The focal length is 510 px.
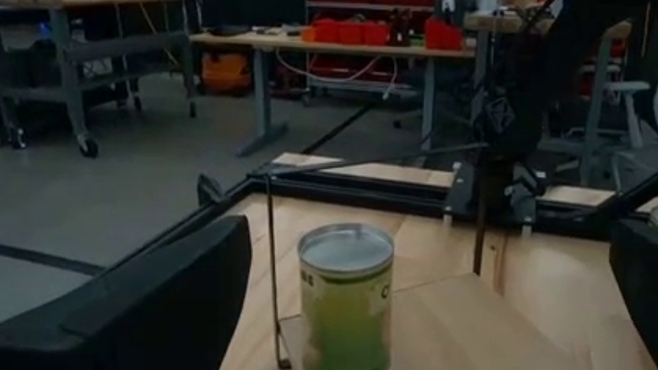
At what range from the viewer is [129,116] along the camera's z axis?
4.68 m

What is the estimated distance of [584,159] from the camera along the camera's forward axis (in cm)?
277.6

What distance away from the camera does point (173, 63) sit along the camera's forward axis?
4.96 meters

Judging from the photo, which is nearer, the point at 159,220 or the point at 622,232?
the point at 622,232

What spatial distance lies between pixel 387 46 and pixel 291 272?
279.8 cm

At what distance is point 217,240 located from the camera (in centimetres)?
9.4

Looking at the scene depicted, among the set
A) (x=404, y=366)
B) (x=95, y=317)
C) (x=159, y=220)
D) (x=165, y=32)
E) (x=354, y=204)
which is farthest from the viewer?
(x=165, y=32)

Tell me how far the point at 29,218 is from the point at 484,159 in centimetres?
276.3

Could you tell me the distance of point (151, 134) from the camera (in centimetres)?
417.4

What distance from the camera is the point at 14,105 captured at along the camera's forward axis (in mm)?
3851

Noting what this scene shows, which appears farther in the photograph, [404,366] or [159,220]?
[159,220]

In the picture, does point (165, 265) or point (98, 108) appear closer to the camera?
point (165, 265)

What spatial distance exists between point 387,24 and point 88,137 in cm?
219.9

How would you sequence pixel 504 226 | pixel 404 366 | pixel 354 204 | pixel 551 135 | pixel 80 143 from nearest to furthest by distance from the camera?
pixel 404 366 → pixel 504 226 → pixel 354 204 → pixel 551 135 → pixel 80 143

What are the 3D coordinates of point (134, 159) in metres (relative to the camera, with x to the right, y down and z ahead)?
(-1.298, -0.181, 3.627)

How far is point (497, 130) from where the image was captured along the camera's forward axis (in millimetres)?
615

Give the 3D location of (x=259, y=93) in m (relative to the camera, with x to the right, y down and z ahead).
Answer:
(-0.484, -0.663, 3.721)

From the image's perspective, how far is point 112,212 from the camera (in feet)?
9.38

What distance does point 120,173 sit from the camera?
337.8 cm

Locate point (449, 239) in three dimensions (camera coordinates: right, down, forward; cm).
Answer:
(16.1, 7.2, 66.6)

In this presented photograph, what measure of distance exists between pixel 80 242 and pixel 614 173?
2895 millimetres

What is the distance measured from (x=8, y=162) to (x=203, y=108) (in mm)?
1707

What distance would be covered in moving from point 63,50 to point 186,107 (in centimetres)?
146.5
